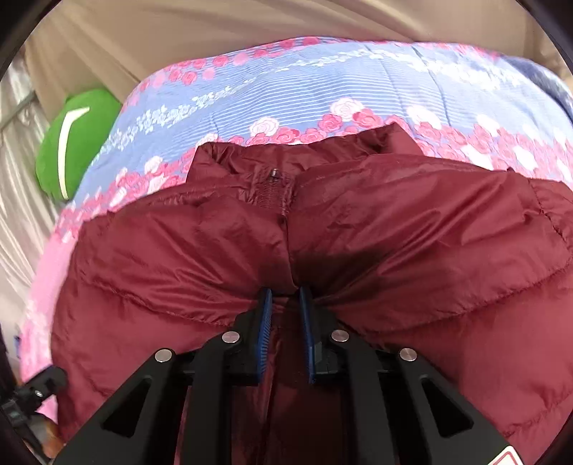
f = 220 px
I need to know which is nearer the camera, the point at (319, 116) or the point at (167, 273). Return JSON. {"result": "point at (167, 273)"}
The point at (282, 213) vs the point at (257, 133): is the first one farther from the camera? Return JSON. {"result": false}
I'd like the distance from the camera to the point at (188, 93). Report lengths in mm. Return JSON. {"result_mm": 353}
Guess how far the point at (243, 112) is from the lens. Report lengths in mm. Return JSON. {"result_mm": 272}
